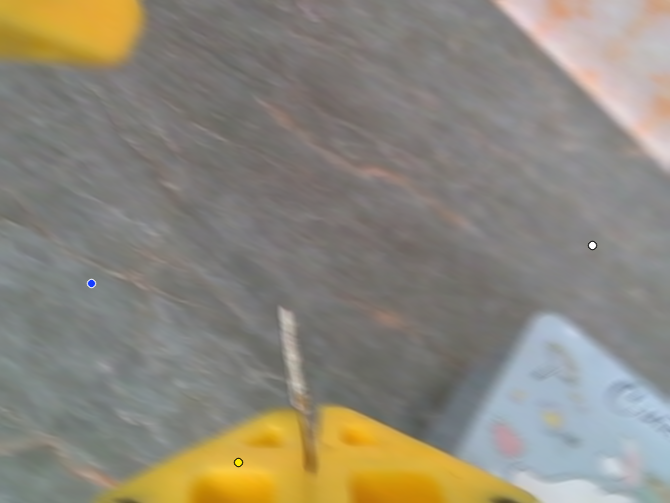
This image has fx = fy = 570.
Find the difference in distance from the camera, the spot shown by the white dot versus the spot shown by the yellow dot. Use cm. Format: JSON {"answer_cm": 37.3}
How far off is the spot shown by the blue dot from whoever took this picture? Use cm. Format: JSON {"answer_cm": 30.8}
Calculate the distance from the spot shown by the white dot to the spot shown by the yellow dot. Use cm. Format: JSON {"answer_cm": 42.9}
